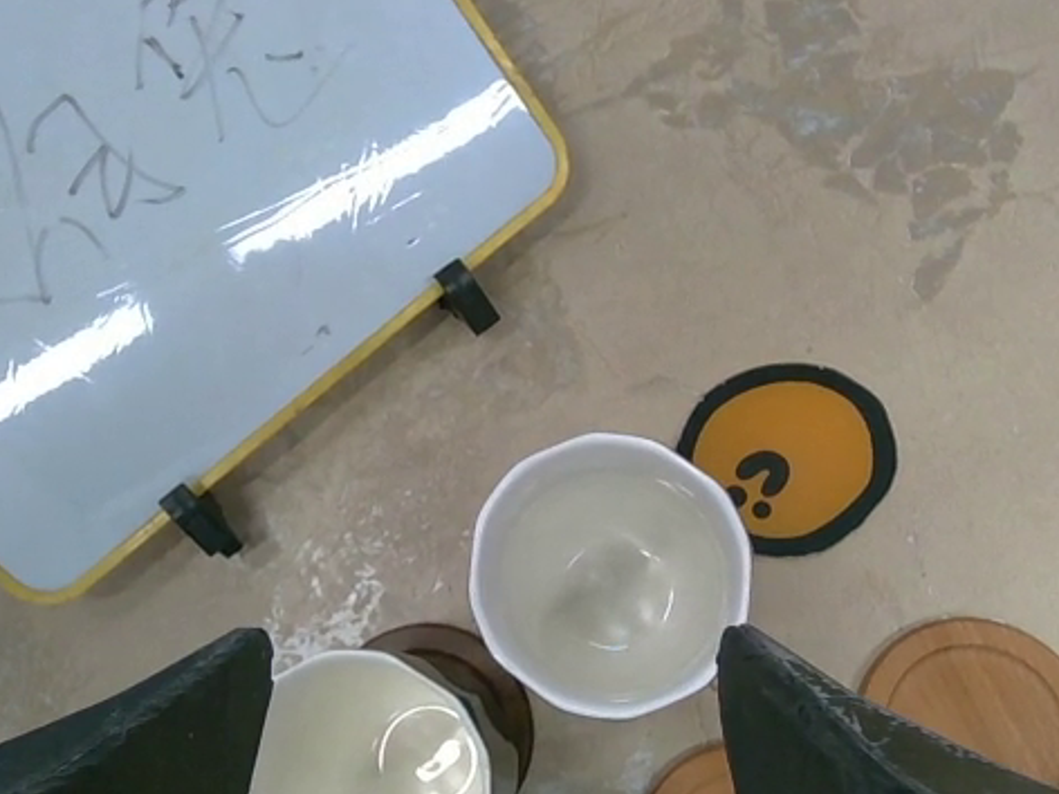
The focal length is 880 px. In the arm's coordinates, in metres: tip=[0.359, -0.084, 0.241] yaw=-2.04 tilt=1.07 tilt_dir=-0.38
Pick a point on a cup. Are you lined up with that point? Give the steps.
Cup: pixel (611, 559)
Where the gripper would land if it went straight down: (569, 675)
Offset right in the image ≈ 0.010 m
Offset up in the image ≈ 0.050 m
Image right, in the arm's axes = (cos(yaw), sin(yaw)) = (cos(-2.04), sin(-2.04)) = (-0.452, -0.892)
Image up, in the arm's axes = (-sin(yaw), cos(yaw)) = (0.892, -0.452)
Move = offset right × image right + offset up × image up = 0.010 × (-0.452, -0.892) + 0.050 × (0.892, -0.452) = (0.040, -0.032) m
Target = tip + move = (0.359, -0.084) + (0.040, -0.032) = (0.399, -0.116) m
Distance to move = √(0.040² + (-0.032)²) = 0.051 m
Lined up (within 0.02 m)? 0.051 ≥ 0.02, so no
